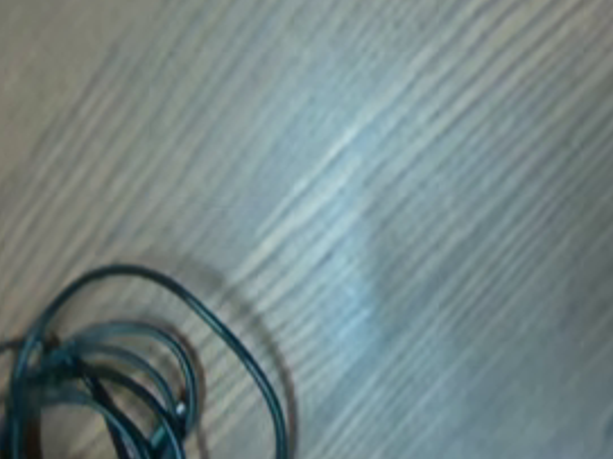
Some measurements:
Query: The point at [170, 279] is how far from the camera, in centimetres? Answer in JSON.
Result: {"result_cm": 36.0}
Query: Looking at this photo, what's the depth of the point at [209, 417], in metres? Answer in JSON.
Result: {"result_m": 0.359}
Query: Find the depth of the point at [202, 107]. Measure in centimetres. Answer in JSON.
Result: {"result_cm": 35.4}
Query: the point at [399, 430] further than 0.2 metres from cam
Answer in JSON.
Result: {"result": true}
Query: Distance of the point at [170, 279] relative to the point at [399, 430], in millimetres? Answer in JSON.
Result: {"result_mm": 128}
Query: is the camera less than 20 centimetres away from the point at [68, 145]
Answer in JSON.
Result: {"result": false}
